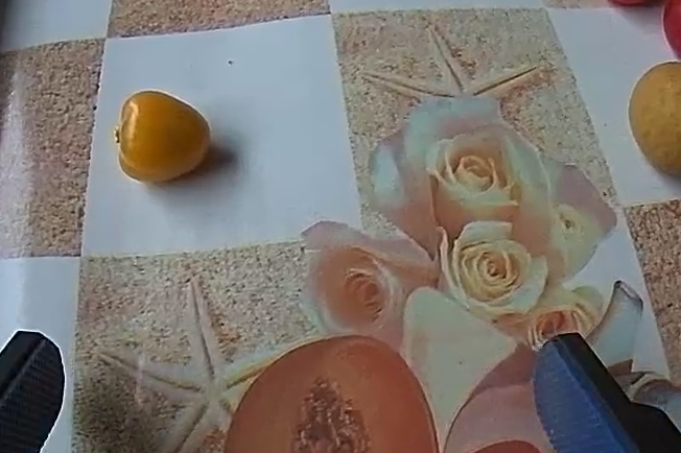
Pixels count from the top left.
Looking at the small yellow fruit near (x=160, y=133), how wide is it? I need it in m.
0.021
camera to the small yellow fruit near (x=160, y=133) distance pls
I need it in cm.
13.8
